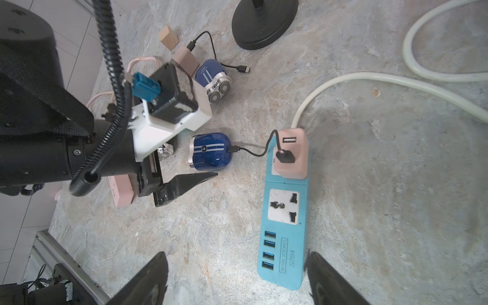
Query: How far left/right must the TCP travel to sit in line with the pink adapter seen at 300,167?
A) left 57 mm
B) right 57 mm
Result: B
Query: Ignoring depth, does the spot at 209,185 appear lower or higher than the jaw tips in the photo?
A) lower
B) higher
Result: B
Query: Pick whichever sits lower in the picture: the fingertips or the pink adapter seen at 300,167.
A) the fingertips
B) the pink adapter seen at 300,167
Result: A
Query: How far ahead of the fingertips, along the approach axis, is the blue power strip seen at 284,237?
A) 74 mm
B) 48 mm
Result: A
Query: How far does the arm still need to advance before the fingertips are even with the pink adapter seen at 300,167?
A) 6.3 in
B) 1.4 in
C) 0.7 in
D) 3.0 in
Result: D
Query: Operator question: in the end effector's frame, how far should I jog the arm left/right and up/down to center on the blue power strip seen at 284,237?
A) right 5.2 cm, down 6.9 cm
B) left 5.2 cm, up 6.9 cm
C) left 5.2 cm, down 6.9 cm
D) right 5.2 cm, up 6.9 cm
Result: A
